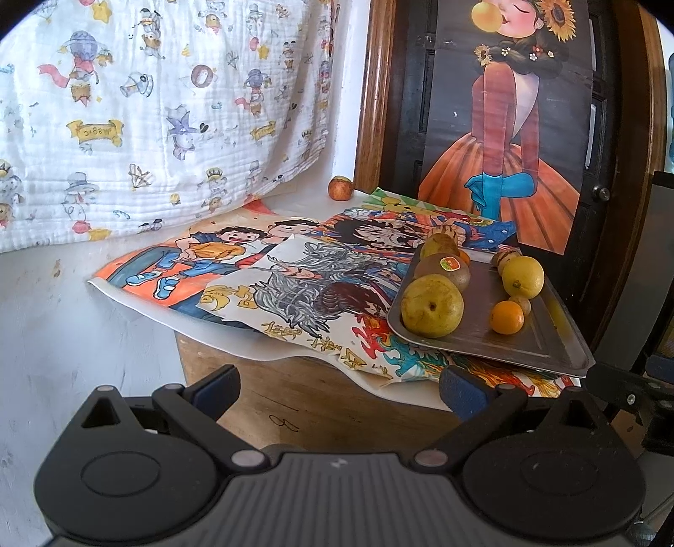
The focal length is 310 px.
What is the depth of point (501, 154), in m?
0.87
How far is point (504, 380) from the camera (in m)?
0.20
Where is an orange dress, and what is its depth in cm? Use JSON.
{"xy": [506, 168], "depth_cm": 88.2}
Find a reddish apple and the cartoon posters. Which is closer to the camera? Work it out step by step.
Reddish apple: at (340, 187), depth: about 75.7 cm
Cartoon posters: at (295, 286), depth: about 30.6 cm
Compare the depths: 30.6 < 75.7
Answer: cartoon posters
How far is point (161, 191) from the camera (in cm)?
31.7
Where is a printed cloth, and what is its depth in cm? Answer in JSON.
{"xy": [148, 118], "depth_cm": 26.5}
